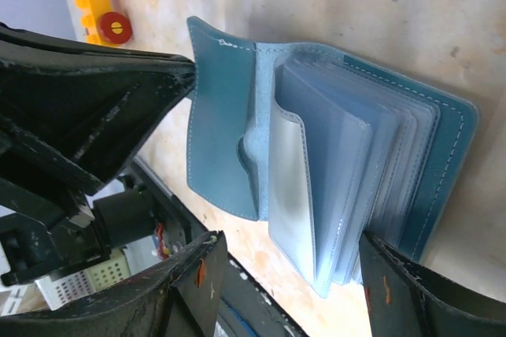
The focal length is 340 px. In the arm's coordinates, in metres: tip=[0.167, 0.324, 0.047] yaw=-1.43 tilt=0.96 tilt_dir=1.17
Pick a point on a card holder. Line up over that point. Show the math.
Card holder: at (330, 141)
Spot straight below the gripper: (299, 234)
Gap right in the image ≈ 0.016 m
Gap up in the image ≈ 0.046 m
Image right, in the arm's axes = (cos(yaw), sin(yaw)) = (cos(-1.43), sin(-1.43)) = (0.140, -0.990)
Image up, in the arm's axes = (-sin(yaw), cos(yaw)) = (0.990, 0.140)
Move = gap right * image right + gap up * image up = 0.016 * (0.140, -0.990) + 0.046 * (0.990, 0.140) = (0.048, -0.009) m
Goal = tip + move = (0.167, 0.324) + (0.048, -0.009) = (0.215, 0.315) m
Length of the move = sqrt(0.048^2 + (-0.009)^2) = 0.049 m
Lined up before the move (within 0.02 m)? 0.049 >= 0.02, so no
